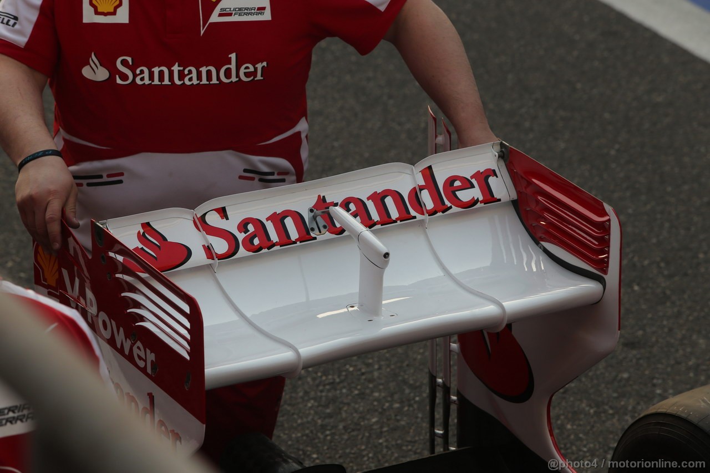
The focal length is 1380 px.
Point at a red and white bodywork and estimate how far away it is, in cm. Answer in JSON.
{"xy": [364, 283], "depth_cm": 216.3}
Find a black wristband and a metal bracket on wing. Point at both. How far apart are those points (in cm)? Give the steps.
Black wristband: pixel (37, 156), depth: about 225.8 cm
Metal bracket on wing: pixel (368, 258), depth: about 213.3 cm
Difference in the image plane: about 56.2 cm
Depth difference = 225.8 - 213.3 = 12.5 cm
Straight-line distance = sqrt(difference in the image plane^2 + depth difference^2) = sqrt(56.2^2 + 12.5^2) = 57.6 cm
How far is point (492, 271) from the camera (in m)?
2.323
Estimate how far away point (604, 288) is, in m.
2.257
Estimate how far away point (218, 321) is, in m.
2.169
